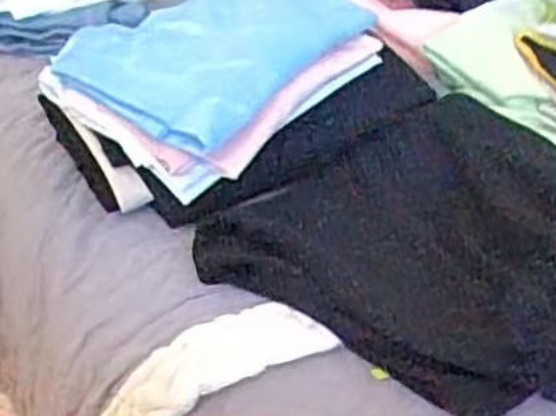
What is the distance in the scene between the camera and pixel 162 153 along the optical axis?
1.945 feet

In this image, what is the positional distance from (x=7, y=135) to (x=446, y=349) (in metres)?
0.454

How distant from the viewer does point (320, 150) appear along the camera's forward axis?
1.947 feet

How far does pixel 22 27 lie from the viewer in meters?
0.830

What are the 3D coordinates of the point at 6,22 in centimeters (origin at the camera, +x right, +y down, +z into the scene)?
(-27.8, -19.1, 84.7)

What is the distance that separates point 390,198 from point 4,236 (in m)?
0.351

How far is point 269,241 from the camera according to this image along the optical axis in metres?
0.562

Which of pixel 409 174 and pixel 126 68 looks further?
pixel 126 68

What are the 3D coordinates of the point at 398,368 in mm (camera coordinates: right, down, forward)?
(70, 94, 504)

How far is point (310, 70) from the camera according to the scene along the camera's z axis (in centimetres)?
60.3

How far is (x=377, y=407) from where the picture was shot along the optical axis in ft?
1.608

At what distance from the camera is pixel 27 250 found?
0.693 metres

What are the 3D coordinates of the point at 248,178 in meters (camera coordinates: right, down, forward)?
(-0.021, -0.020, 0.587)

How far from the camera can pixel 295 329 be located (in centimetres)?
52.5

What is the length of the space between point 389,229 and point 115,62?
0.825 feet

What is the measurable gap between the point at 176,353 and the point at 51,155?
0.809 ft

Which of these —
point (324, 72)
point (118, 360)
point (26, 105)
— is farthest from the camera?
point (26, 105)

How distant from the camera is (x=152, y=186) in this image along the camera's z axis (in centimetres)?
61.2

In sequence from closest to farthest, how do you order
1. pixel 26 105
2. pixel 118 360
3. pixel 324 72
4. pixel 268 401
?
pixel 268 401, pixel 118 360, pixel 324 72, pixel 26 105

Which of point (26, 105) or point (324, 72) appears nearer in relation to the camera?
point (324, 72)

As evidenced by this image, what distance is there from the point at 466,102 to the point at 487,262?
0.153 meters

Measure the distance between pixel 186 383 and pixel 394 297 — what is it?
0.447ft

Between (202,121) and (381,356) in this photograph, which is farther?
(202,121)
